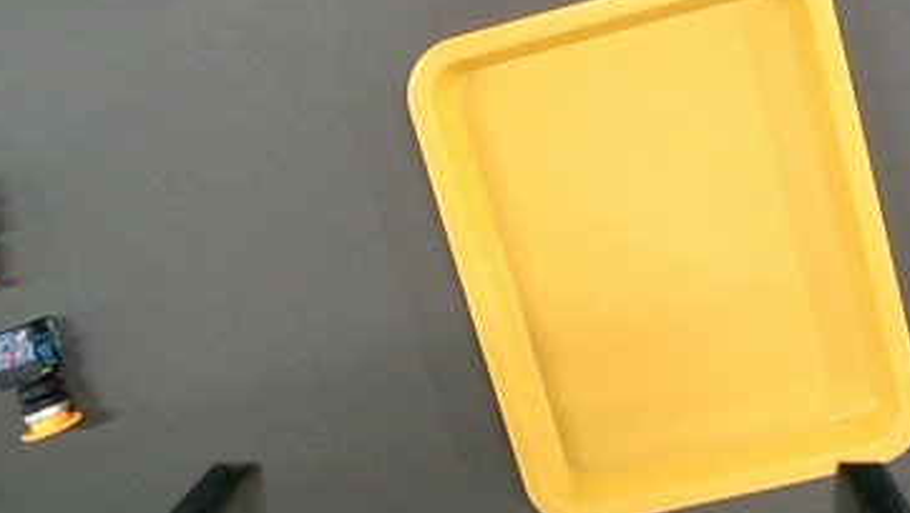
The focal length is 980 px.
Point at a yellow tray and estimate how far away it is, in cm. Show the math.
Location: (647, 152)
Opposite edges: (468, 296), (875, 194)
Apparent size = √((875 - 468)² + (296 - 194)²) = 420 px
True size ≈ 26.5 cm
Depth = focal length · true size / apparent size = 980 · 26.5 / 420 = 61.8 cm
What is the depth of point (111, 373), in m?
0.687
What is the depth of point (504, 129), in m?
0.633
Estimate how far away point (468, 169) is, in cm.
62.8
